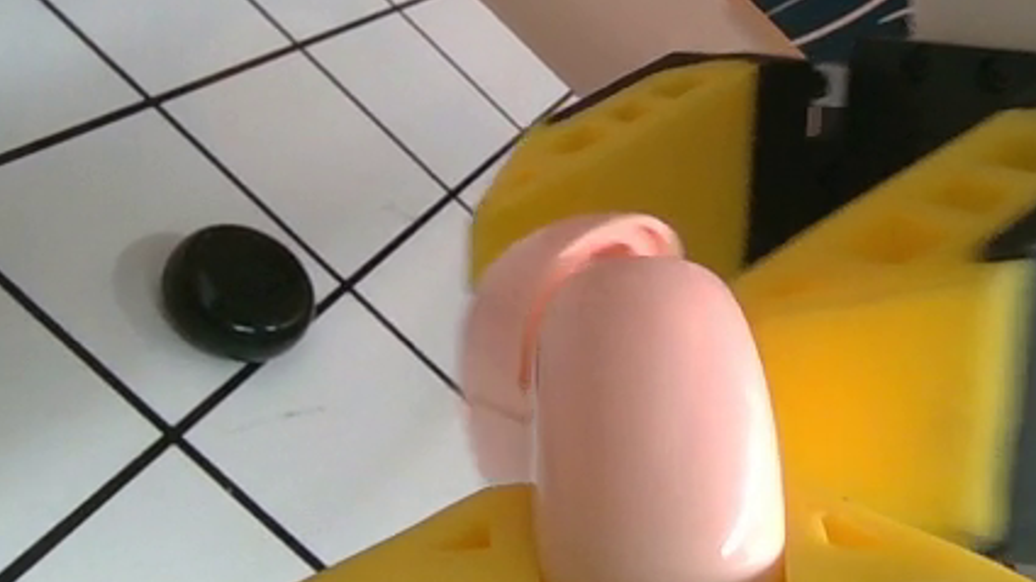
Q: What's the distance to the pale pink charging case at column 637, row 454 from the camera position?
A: About 0.072 metres.
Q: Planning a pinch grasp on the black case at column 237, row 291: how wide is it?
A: It measures about 0.048 metres.
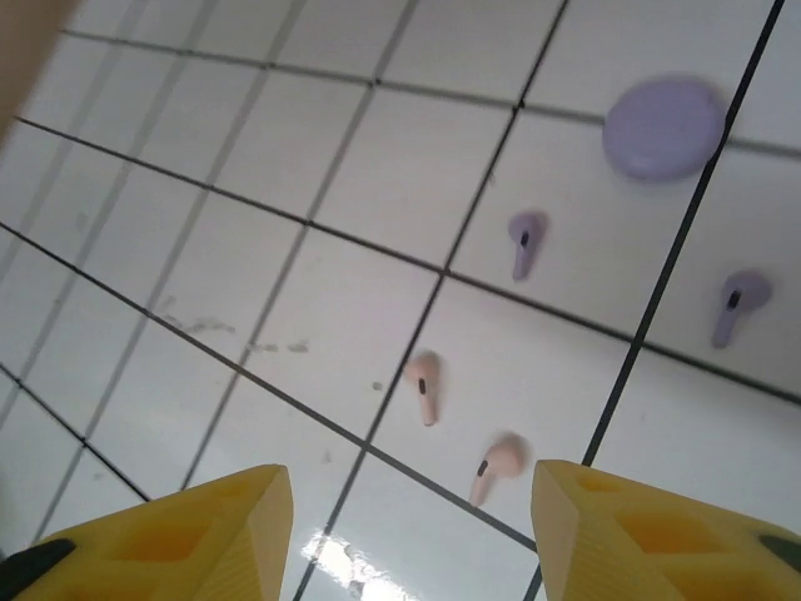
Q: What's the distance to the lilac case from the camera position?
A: About 0.217 metres.
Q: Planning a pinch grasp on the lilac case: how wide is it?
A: It measures about 0.049 metres.
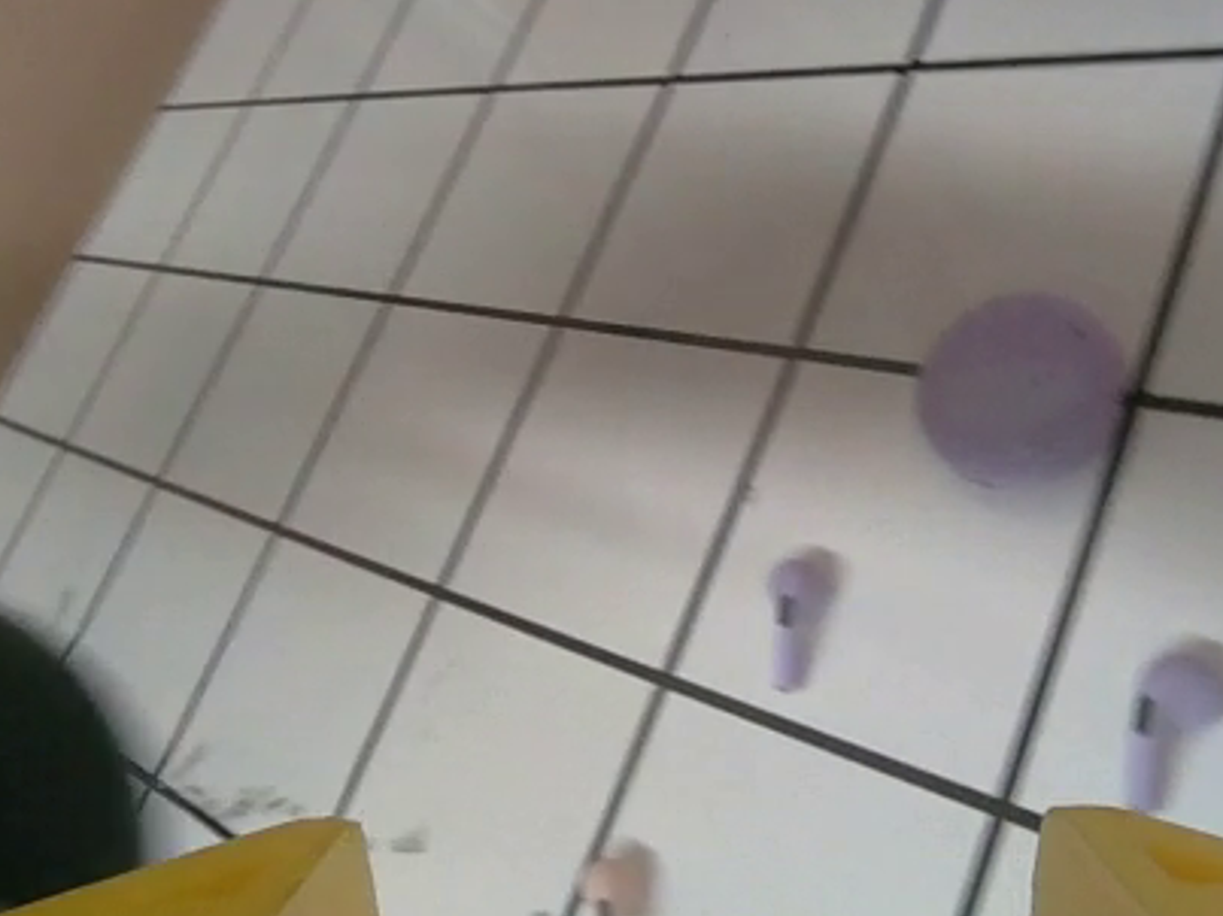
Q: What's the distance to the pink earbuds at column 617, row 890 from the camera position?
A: About 0.299 metres.
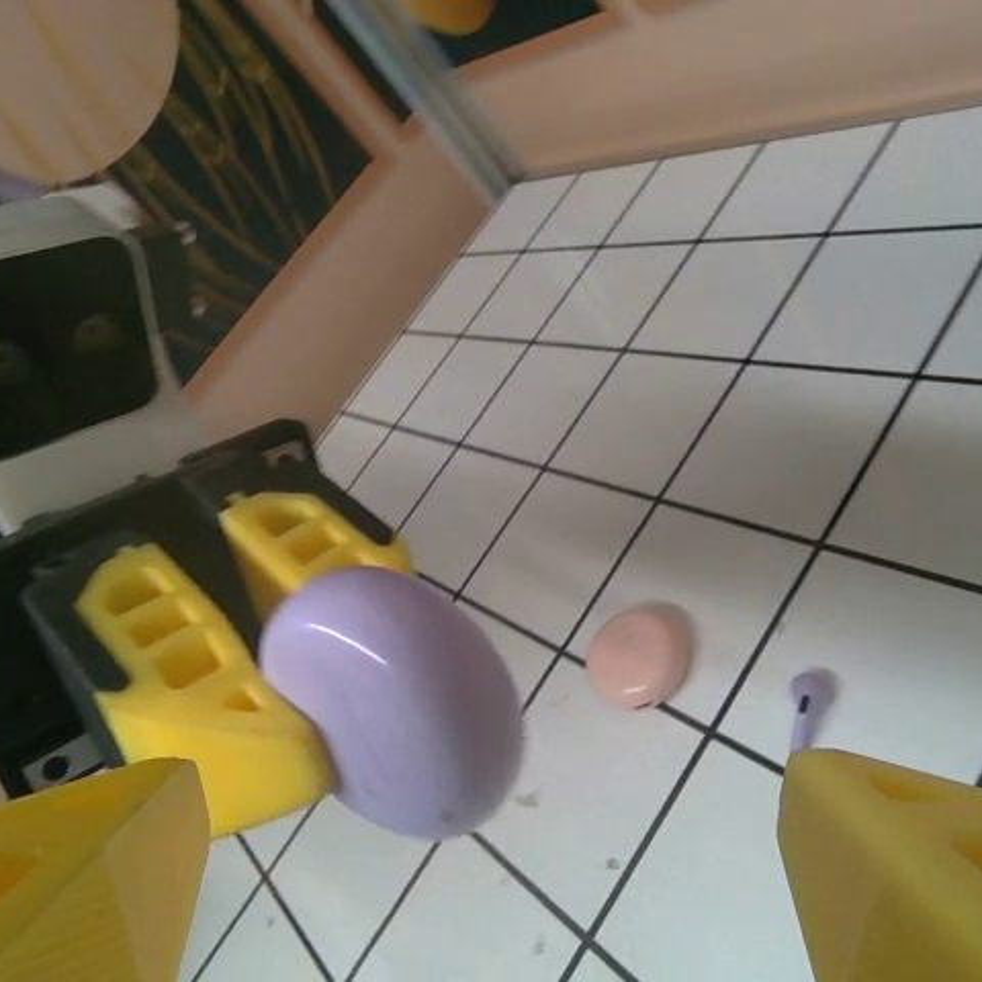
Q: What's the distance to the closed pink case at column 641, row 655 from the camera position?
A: About 0.376 metres.
